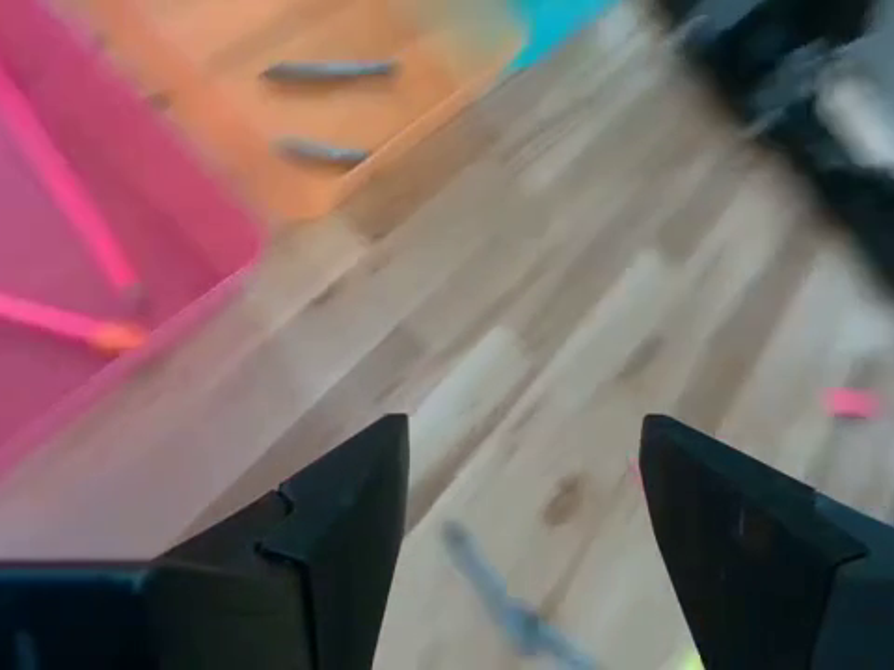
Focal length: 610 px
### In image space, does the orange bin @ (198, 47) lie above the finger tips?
yes

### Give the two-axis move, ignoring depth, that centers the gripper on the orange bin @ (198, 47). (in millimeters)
176mm left; 97mm up

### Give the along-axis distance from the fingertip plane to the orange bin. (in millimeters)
about 289mm

